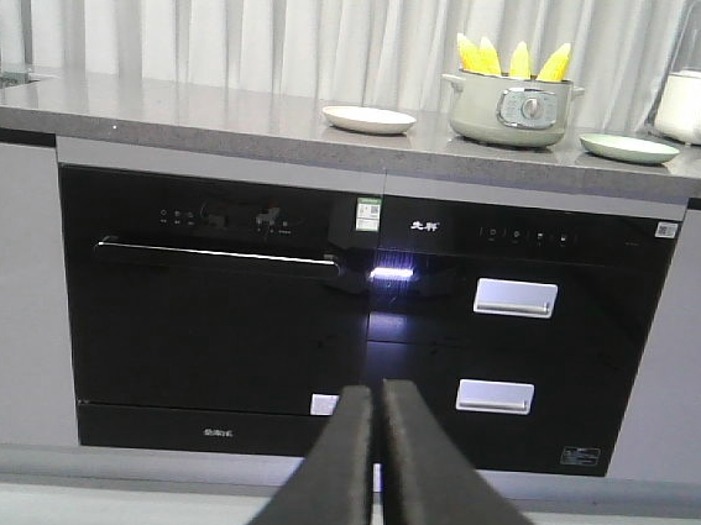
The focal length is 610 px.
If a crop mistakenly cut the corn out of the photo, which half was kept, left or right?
Left

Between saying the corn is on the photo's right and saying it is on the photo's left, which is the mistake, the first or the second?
The second

